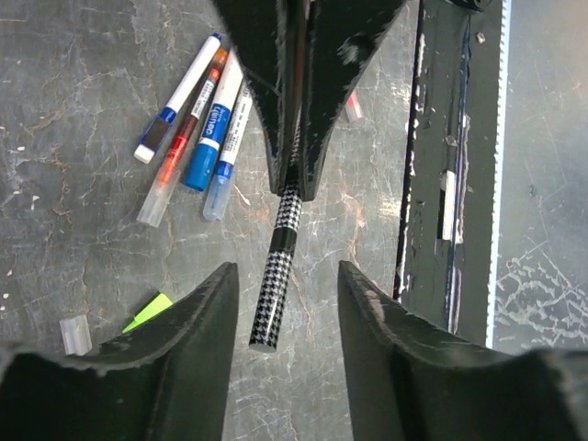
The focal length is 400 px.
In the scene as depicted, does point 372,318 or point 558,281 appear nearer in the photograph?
point 372,318

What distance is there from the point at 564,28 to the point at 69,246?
0.612 metres

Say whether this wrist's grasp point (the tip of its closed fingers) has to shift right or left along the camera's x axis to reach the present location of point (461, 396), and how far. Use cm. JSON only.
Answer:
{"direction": "right", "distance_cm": 2.2}

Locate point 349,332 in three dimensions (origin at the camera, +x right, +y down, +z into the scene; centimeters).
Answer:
(1.5, 3.1, 10.9)

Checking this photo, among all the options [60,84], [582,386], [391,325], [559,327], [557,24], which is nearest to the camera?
[582,386]

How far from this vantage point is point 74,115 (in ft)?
0.840

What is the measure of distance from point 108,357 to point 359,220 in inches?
11.68

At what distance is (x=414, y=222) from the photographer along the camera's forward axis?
1.234ft

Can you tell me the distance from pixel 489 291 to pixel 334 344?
0.188 metres

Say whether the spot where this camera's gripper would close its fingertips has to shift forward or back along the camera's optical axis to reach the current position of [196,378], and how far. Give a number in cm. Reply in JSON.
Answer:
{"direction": "back", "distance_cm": 7.2}

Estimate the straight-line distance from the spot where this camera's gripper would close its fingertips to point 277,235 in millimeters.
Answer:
14

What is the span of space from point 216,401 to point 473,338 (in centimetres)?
36.3

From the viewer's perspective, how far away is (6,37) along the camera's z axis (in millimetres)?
242

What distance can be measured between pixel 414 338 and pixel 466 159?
0.373 meters

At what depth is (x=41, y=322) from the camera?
240 mm

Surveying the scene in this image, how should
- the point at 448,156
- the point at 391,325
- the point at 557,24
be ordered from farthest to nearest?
the point at 557,24 → the point at 448,156 → the point at 391,325

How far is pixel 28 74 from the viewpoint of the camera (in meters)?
0.246

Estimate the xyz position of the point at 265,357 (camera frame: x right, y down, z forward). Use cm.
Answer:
(-2.1, 10.5, 30.2)

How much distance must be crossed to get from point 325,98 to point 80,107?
21.1cm

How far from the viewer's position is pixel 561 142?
0.485m

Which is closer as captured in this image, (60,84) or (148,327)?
(148,327)

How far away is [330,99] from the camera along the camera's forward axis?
115mm

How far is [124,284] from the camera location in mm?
262

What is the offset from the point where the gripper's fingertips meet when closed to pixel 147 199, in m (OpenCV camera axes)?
(-0.095, -0.033, 0.115)

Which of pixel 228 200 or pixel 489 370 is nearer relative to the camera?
pixel 489 370

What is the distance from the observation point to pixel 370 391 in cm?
8.0

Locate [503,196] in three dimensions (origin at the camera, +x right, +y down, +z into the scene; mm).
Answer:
(228, -26, 430)
